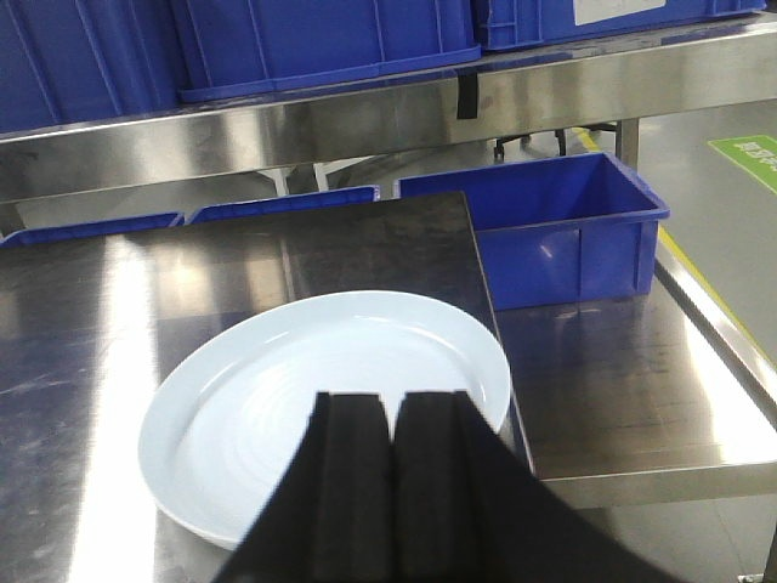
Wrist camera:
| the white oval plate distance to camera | 12.3 in. |
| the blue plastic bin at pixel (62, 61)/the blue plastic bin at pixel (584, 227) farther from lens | The blue plastic bin at pixel (584, 227). |
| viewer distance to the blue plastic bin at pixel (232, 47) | 25.9 in. |
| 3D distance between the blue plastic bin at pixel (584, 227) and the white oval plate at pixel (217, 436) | 35.8 in. |
